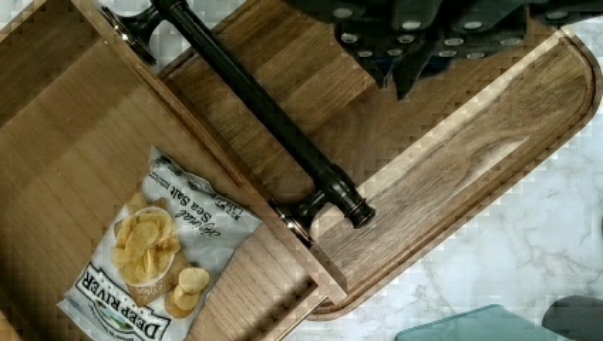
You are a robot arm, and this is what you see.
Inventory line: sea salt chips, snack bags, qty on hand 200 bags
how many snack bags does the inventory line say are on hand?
200 bags
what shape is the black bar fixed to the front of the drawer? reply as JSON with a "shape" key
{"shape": "cylindrical"}
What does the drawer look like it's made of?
It seems to be made of wood.
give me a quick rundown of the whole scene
An open brown drawer with a black handle holds a bag of Deep River sea salt chips. Beside and partly under it is a flat brown board or tray with rounded corners, on a white marble-look surface. Dark gripper parts show at the top edge, and a teal item and a dark one sit at the lower right.
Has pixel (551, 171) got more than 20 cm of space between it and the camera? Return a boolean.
true
